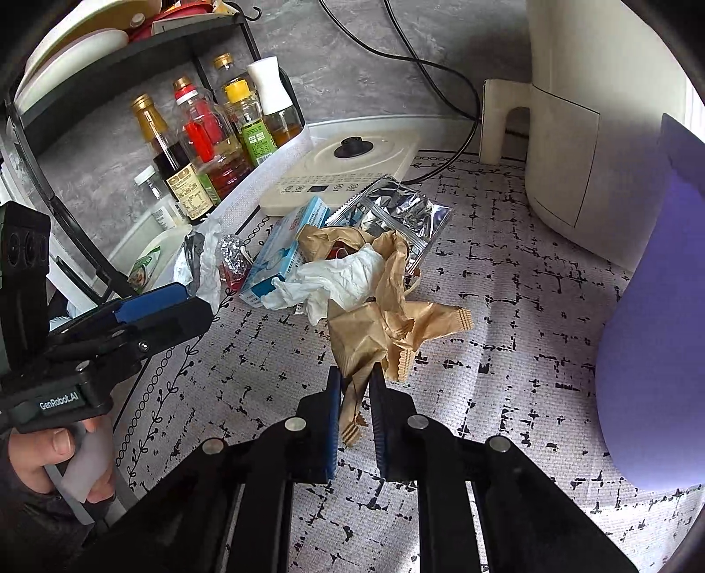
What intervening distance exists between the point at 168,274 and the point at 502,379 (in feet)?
1.11

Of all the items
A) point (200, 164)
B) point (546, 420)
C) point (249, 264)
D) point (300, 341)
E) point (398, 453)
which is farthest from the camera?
point (200, 164)

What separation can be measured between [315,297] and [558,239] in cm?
23.4

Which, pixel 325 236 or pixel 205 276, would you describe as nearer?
pixel 325 236

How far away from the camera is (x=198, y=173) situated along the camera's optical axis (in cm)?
33.3

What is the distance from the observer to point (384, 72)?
11.71 inches

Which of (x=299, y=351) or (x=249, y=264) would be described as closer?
(x=299, y=351)

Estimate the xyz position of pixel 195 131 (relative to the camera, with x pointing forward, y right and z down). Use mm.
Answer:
(270, -214, -234)

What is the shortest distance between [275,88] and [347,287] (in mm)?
382

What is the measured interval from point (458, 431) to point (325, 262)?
5.28 inches

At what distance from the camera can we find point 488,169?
297mm

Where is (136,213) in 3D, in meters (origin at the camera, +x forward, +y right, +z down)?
(0.358, -0.395, -0.163)

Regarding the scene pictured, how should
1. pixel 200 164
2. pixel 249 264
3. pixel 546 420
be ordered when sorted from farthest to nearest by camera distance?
pixel 200 164, pixel 249 264, pixel 546 420

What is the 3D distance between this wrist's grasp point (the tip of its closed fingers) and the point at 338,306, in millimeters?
39

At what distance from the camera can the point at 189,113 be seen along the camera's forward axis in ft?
0.84

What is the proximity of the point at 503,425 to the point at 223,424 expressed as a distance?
7.62 inches

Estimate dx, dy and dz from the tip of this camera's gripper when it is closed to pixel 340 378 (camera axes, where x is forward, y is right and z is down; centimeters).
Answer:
(-1.6, -0.6, -0.4)

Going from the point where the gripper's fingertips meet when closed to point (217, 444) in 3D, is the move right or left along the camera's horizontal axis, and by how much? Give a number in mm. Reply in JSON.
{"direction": "left", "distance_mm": 41}

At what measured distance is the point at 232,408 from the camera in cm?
18.1

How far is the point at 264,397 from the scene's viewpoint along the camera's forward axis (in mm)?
181

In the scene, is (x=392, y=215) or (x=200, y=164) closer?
(x=392, y=215)

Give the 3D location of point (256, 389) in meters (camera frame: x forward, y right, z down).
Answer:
(0.186, -0.072, 0.065)

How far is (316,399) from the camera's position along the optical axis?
9.3 centimetres

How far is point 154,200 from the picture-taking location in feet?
1.14

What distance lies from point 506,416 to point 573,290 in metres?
0.12

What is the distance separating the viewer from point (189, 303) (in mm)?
115

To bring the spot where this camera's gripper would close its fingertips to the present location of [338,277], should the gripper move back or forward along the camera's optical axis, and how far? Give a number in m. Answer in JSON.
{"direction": "forward", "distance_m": 0.040}
